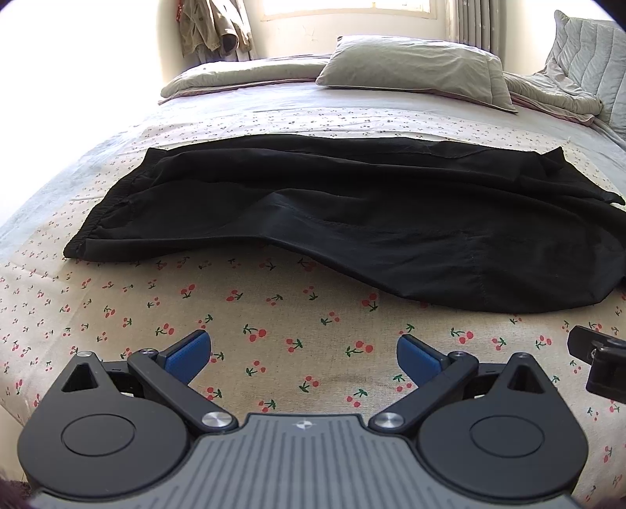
Question: what depth is the cherry-print sheet at (x=281, y=313) at
(in cm) Roughly is fine. Reply in plain English.
Answer: It's 22 cm away.

Question: Tell me if the surface at (x=325, y=103) is beyond 100 cm from the camera. Write 1 for yes and 0 for no.
Answer: 0

Question: Could you estimate how far the surface at (x=162, y=68) is from the camera? (in cm) Roughly is fine. Reply in plain English.
Answer: It's 166 cm away.

Question: The surface at (x=236, y=91) and the surface at (x=524, y=320): which is further from the camera? Reply in plain English.
Answer: Looks like the surface at (x=236, y=91).

Question: is the surface at (x=546, y=279) closer than 10 cm to the camera
Write 1 for yes and 0 for no.
Answer: 0

Question: Can you tell how far the surface at (x=108, y=369) is from the camera? (in cm) Roughly is fine. Reply in plain English.
Answer: 8 cm.

Question: What is the distance between the cherry-print sheet at (x=281, y=313) and the surface at (x=108, y=369), measured point to point? (in cm) Roughly is fine. Reply in plain English.
Answer: Approximately 15 cm.

